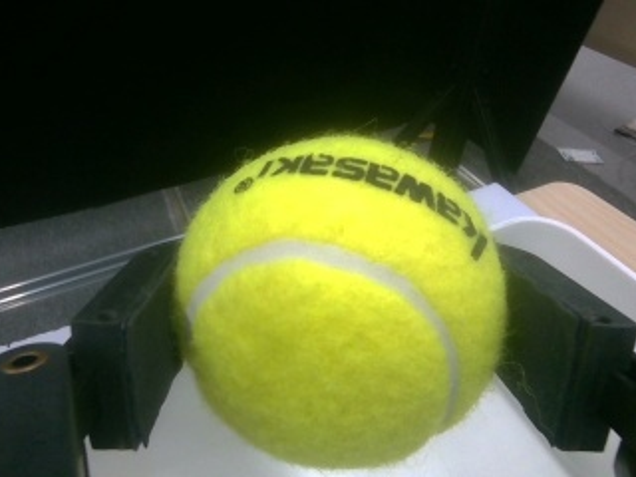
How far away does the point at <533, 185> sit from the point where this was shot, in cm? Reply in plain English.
The distance between the lens and the point at <533, 185> is 157.4 cm.

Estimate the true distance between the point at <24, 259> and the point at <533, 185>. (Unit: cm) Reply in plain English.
Going straight from the point at <24, 259> to the point at <533, 185> covers 164.6 cm.

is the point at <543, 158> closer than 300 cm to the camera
yes

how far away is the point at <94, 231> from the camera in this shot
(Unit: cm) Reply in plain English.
Along the camera's viewing axis, the point at <94, 231> is 122.1 cm out.

